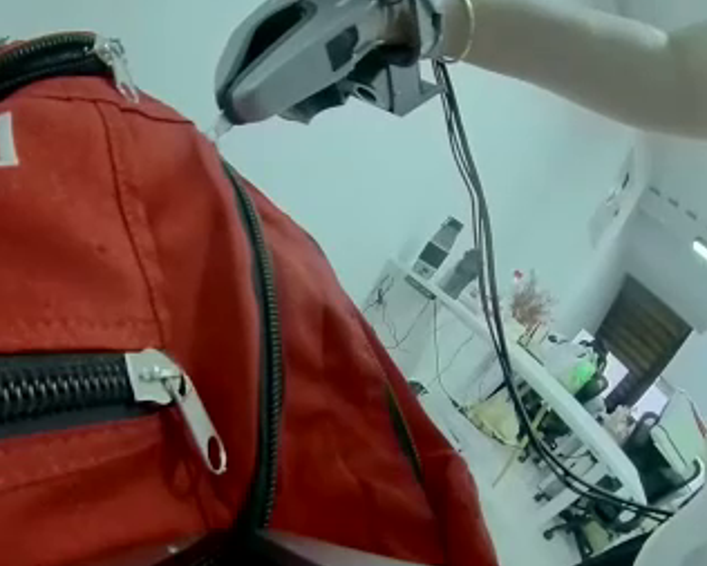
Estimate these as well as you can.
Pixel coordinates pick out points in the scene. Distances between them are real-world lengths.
Input: Kindly provide the distance between the point at (415, 345) and the point at (399, 291).
Output: Estimated: 0.29 m.
Input: Kindly provide the distance between the point at (327, 238) and the point at (468, 211).
Output: Estimated: 0.78 m.
Input: Kindly provide the distance between the point at (426, 249) and the point at (376, 142).
Output: Estimated: 0.47 m.
Input: Could you estimate how far the point at (415, 345) is from the camera?
Output: 1.68 m.
